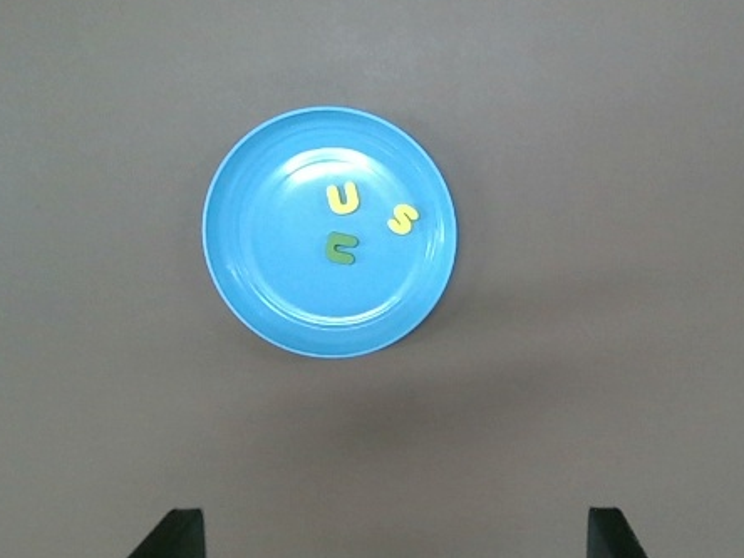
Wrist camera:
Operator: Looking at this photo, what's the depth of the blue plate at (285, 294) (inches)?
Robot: 20.8
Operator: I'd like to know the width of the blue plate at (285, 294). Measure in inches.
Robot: 7.9
